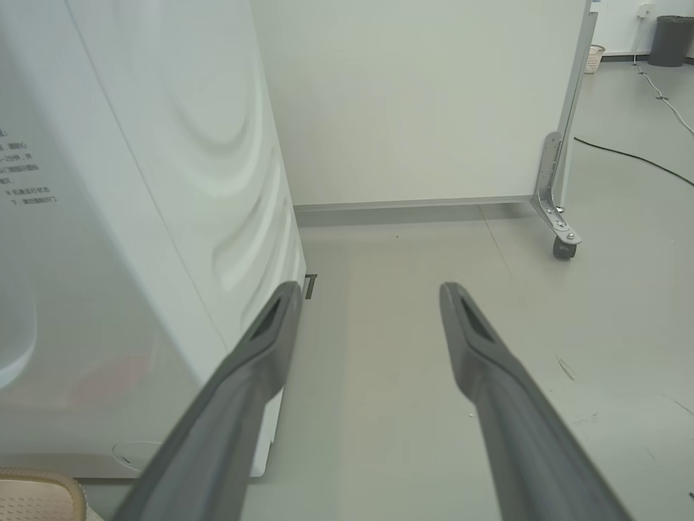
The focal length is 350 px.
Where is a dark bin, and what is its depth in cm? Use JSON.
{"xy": [675, 31], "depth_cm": 230.7}
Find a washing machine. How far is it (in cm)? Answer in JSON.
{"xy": [97, 243], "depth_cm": 22.4}
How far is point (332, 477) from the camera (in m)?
0.486
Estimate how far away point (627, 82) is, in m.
2.008
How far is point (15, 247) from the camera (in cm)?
22.5
